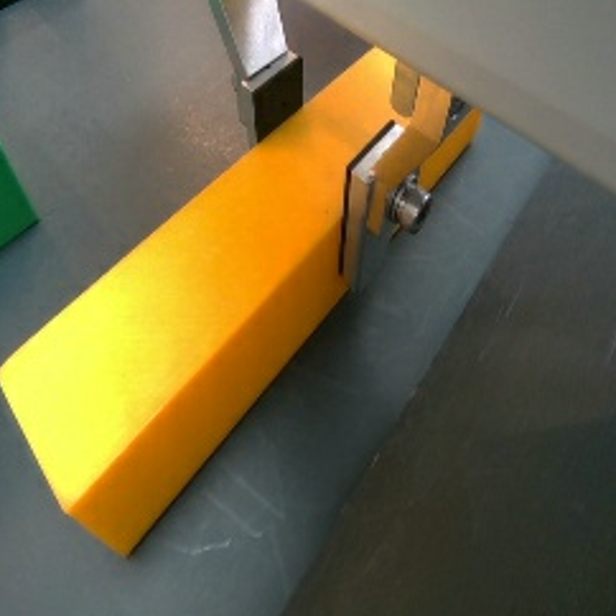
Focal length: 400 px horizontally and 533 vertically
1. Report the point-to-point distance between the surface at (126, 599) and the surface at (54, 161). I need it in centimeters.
14.3
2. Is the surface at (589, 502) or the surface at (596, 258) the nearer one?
surface at (589, 502)
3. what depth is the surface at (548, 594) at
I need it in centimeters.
7.3
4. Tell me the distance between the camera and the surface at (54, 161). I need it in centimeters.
17.4
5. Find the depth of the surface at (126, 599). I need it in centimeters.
10.9
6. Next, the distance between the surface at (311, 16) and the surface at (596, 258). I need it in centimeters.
18.6
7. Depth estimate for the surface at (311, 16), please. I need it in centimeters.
23.6
